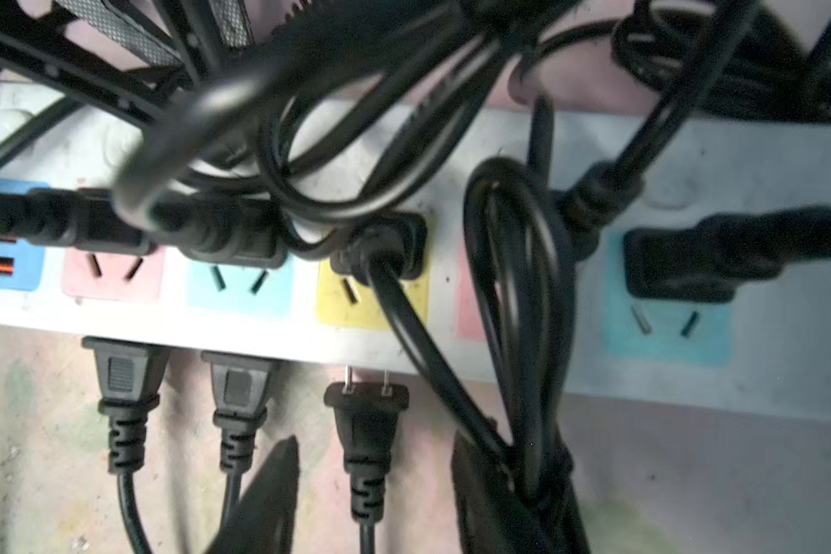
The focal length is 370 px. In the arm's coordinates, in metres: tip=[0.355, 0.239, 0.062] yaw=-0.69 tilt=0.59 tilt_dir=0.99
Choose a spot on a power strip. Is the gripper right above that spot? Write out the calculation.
Power strip: at (791, 351)
Spot straight below the gripper: (371, 417)
Error right in the image ≈ 0.120 m
Error up in the image ≈ 0.023 m
Image right, in the arm's axes = (cos(yaw), sin(yaw)) = (cos(-0.69), sin(-0.69)) = (0.771, -0.637)
Image up, in the arm's axes = (-sin(yaw), cos(yaw)) = (0.637, 0.771)
Move = error right · image right + error up · image up = 0.120 · (0.771, -0.637) + 0.023 · (0.637, 0.771) = (0.107, -0.059) m
New position = tip + move = (0.355, 0.239) + (0.107, -0.059) = (0.462, 0.180) m
Distance to move = √(0.107² + (-0.059)²) = 0.122 m
Lined up (within 0.02 m)? 0.122 ≥ 0.02, so no
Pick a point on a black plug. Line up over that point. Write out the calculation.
Black plug: at (131, 365)
Spot straight below the gripper: (371, 417)
Error right in the image ≈ -0.081 m
Error up in the image ≈ 0.015 m
Image right, in the arm's axes = (cos(yaw), sin(yaw)) = (cos(-0.69), sin(-0.69)) = (0.771, -0.637)
Image up, in the arm's axes = (-sin(yaw), cos(yaw)) = (0.637, 0.771)
Move = error right · image right + error up · image up = -0.081 · (0.771, -0.637) + 0.015 · (0.637, 0.771) = (-0.053, 0.063) m
New position = tip + move = (0.355, 0.239) + (-0.053, 0.063) = (0.302, 0.302) m
Distance to move = √((-0.053)² + 0.063²) = 0.082 m
Lined up already (within 0.02 m)? 0.082 ≥ 0.02, so no
